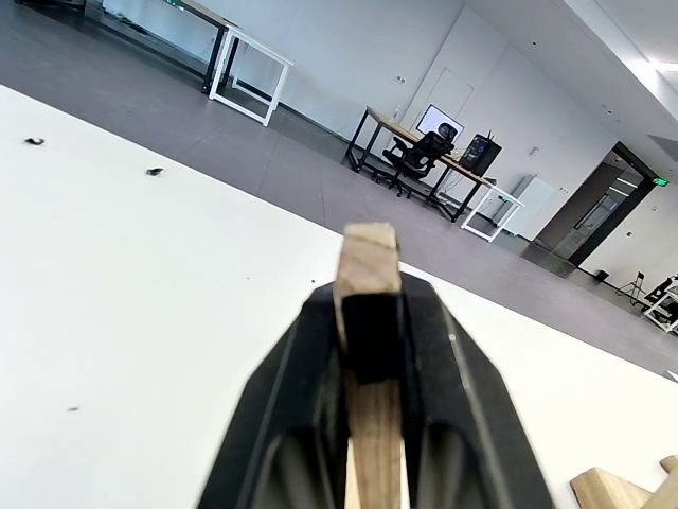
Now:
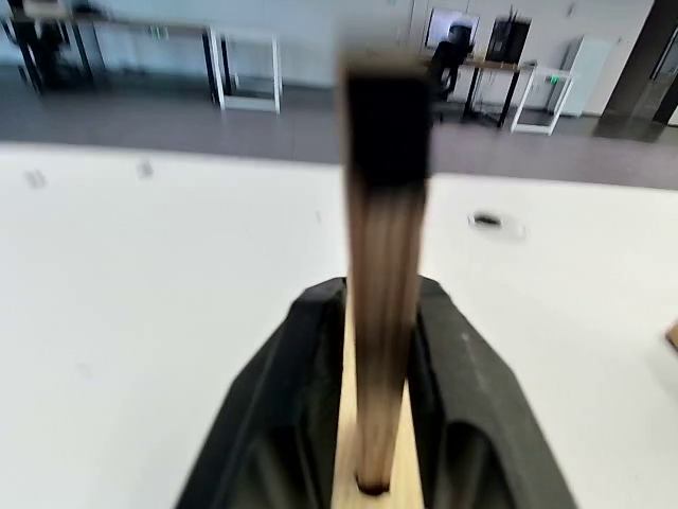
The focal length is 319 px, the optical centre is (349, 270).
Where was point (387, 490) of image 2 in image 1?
out of view
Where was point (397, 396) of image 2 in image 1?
on the gripper
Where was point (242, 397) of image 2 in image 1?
on the gripper
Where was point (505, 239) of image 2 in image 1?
hidden
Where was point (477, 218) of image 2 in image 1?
hidden
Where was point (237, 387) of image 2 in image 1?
on the gripper
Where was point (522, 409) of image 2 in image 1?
on the gripper
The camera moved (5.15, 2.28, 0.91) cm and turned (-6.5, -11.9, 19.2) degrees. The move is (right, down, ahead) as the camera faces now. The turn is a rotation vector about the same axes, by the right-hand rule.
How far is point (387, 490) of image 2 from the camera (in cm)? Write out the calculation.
Same point in image 1: out of view, so can't triangulate
Depth ~ 11.4 cm
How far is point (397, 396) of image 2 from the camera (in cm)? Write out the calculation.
Same point in image 1: it moves with the camera, so can't triangulate
Depth ~ 8.2 cm
